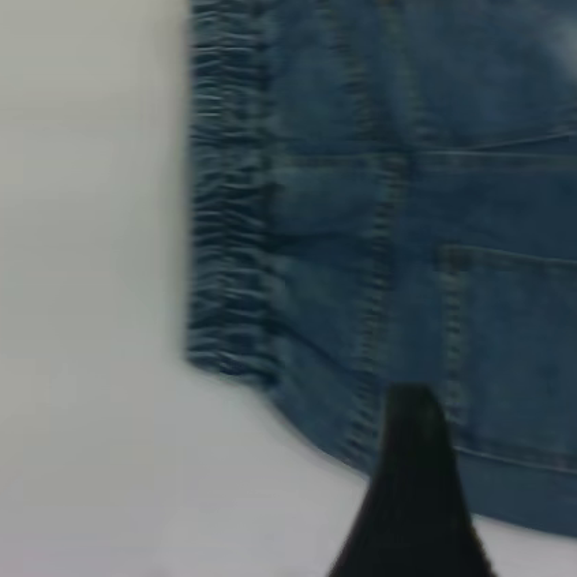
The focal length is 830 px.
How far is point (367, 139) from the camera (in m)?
0.495
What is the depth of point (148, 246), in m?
0.455
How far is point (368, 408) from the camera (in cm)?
43.3
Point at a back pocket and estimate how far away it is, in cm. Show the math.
Location: (565, 371)
Edges: (544, 468), (570, 262)
Size in pixels = √((570 - 544)² + (468 - 262)²) = 208 px
Physical size ≈ 11.8 cm
Distance = focal length · physical size / size in pixels = 830 · 11.8 / 208 = 47.1 cm
